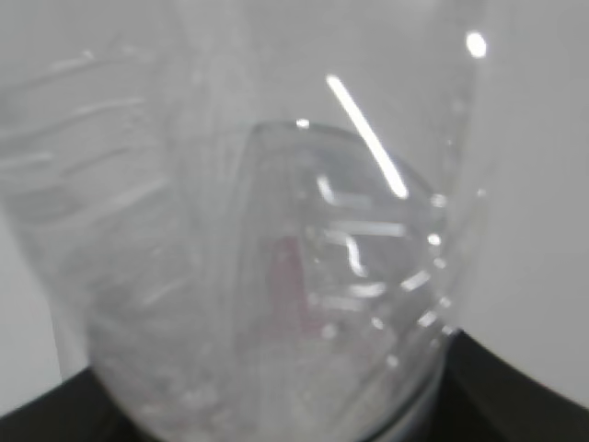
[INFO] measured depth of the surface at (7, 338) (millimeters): 303
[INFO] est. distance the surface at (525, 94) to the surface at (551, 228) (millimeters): 92
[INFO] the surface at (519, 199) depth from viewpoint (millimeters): 299
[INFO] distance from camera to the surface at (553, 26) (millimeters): 310
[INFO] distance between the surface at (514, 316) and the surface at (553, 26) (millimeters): 197
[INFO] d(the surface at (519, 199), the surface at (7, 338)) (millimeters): 351
